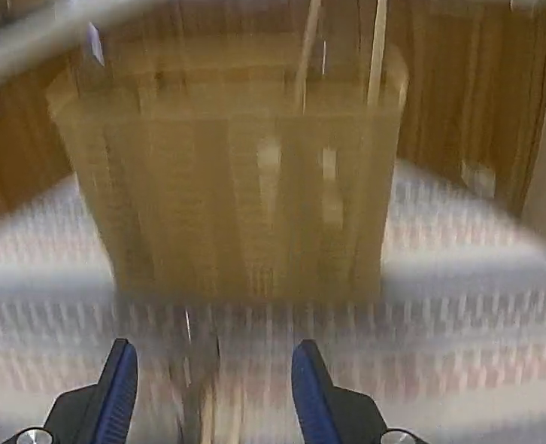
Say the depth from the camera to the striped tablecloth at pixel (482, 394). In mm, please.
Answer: 240
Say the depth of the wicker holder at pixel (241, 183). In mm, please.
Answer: 236
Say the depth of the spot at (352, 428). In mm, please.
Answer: 89
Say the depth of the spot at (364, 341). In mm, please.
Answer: 278
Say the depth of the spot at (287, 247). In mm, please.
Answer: 264
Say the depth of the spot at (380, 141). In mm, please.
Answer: 215
